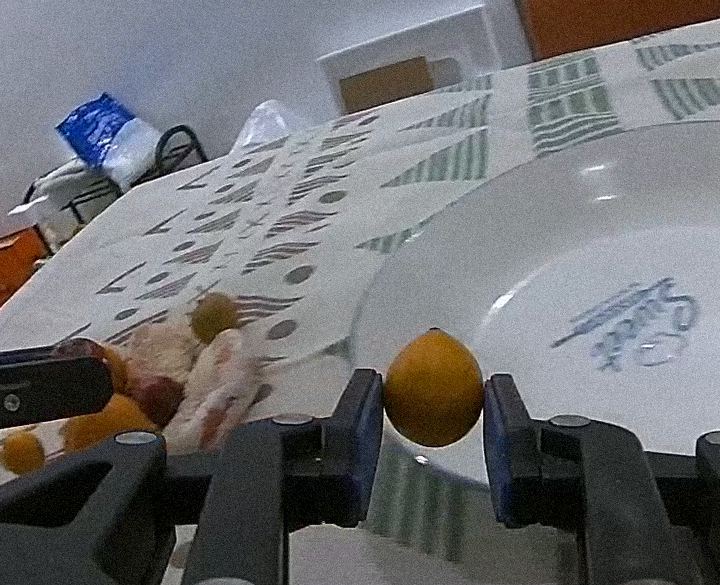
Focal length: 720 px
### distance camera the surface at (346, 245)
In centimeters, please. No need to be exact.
About 42 centimetres.

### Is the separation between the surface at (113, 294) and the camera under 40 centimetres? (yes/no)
No.

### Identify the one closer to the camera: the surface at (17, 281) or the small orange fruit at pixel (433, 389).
The small orange fruit at pixel (433, 389).

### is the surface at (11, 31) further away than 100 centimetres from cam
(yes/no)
Yes.

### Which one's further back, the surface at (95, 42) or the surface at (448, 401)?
The surface at (95, 42).

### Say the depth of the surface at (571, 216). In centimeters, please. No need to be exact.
About 32 centimetres.

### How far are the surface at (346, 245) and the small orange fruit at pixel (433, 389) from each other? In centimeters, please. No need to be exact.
About 29 centimetres.

